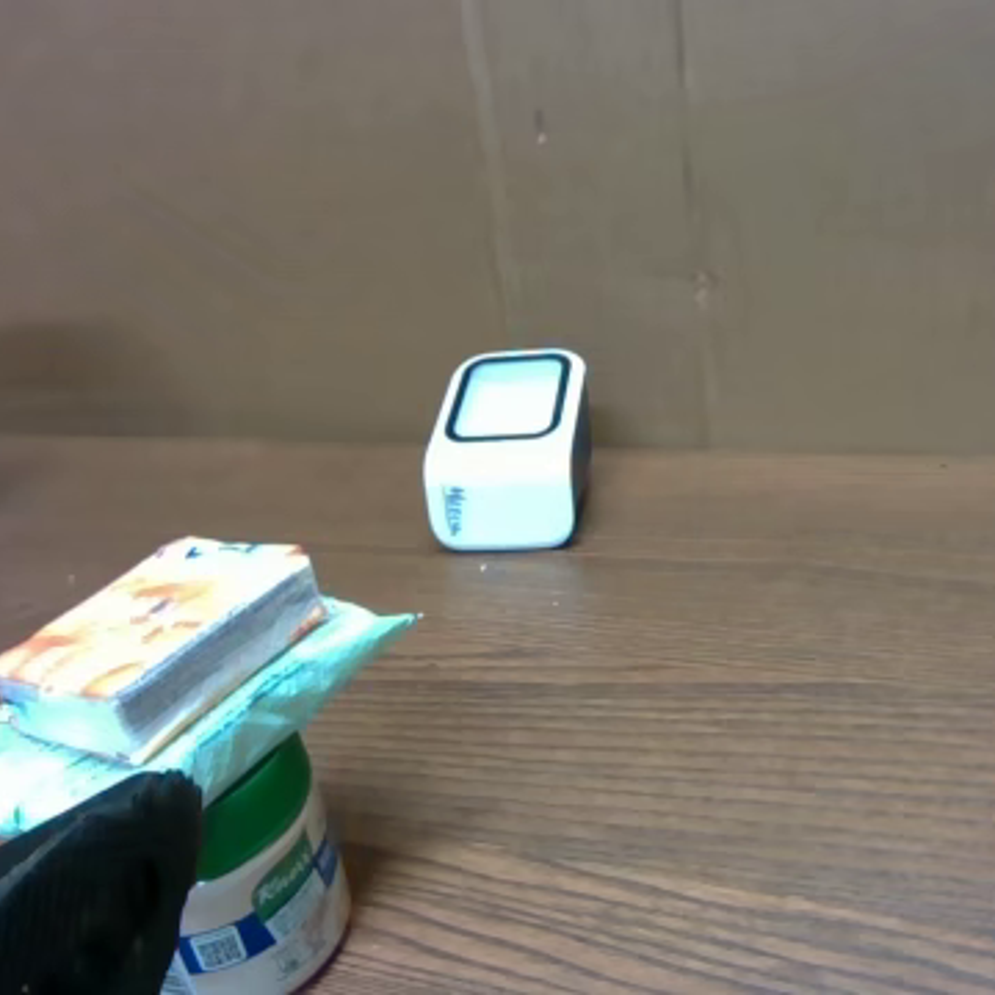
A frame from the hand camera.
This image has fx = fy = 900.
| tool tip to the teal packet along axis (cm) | 10.8 |
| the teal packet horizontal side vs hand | left |
